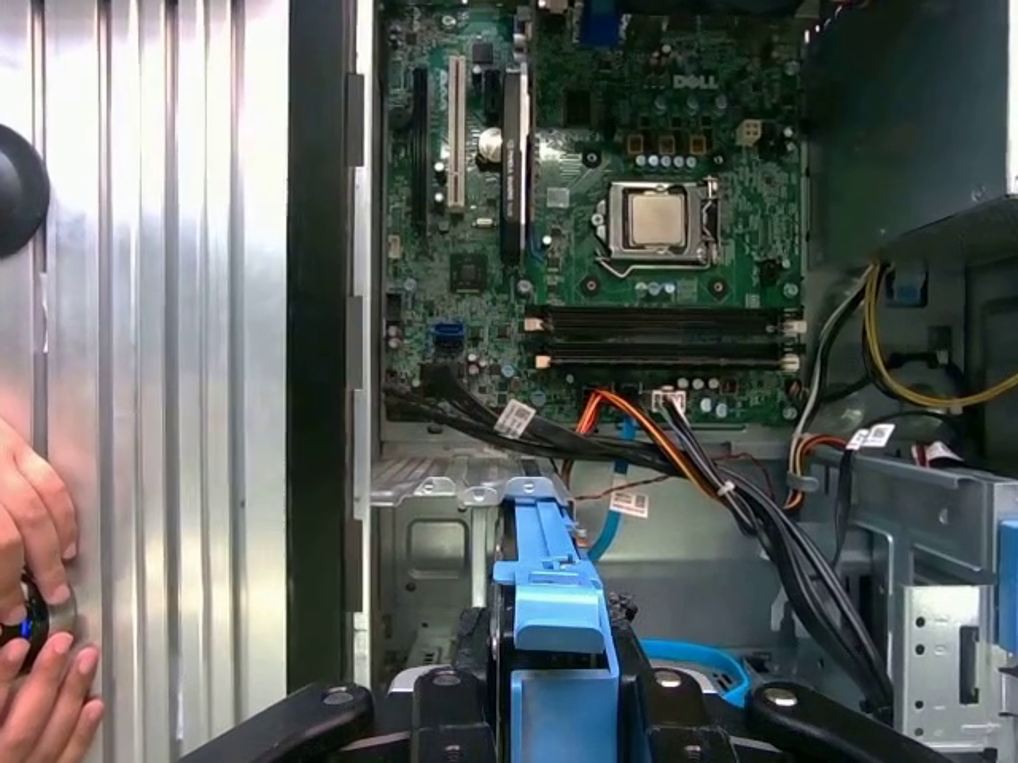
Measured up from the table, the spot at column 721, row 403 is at 1.8 cm.
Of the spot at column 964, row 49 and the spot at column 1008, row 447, the spot at column 1008, row 447 is lower.
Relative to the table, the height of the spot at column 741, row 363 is 2.2 cm.
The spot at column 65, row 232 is 0.0 cm above the table.
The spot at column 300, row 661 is 17.5 cm above the table.
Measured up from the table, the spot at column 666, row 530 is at 0.0 cm.
